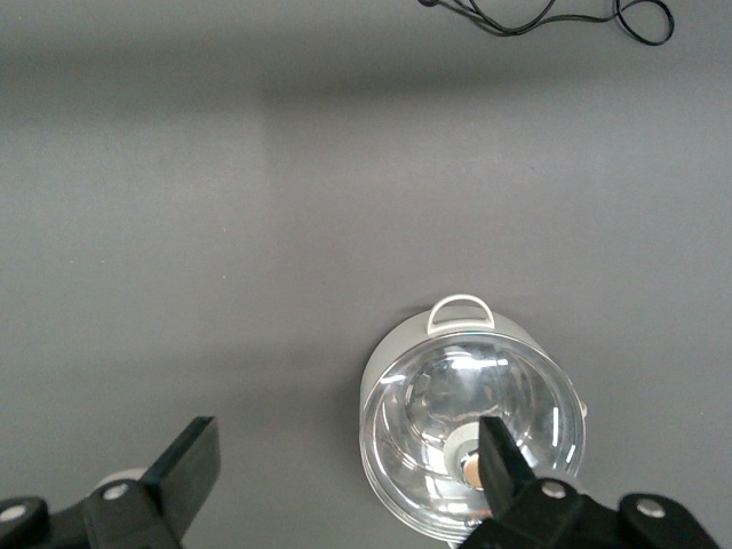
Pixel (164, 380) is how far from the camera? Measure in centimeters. 60.7 centimeters.
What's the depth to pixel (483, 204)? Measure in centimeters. 56.8 centimeters.
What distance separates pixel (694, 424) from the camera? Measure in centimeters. 60.1 centimeters.
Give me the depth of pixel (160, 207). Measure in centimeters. 57.6 centimeters.
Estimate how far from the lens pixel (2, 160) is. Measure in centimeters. 57.2 centimeters.
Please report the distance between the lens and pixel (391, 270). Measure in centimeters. 58.1 centimeters.
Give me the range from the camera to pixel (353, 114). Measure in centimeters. 55.7 centimeters.
